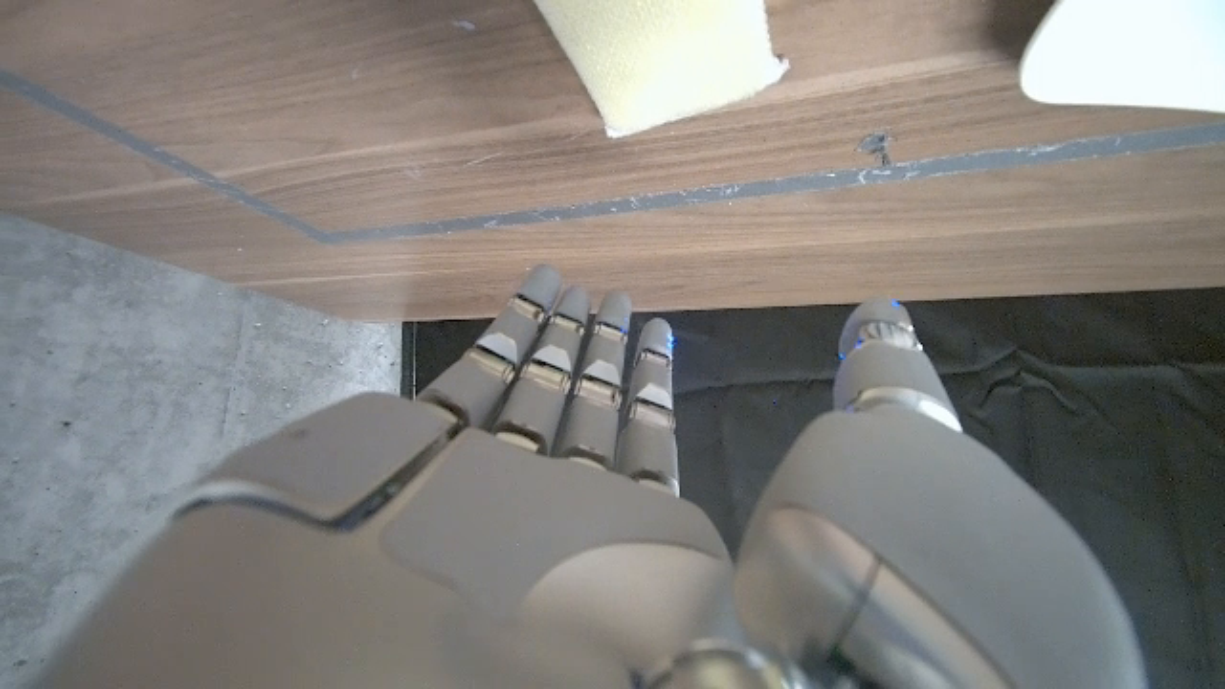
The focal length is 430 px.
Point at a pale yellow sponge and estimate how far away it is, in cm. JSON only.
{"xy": [674, 58], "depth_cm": 16.1}
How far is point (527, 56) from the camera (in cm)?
18.2
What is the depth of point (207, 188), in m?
0.290
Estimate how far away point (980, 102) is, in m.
0.200
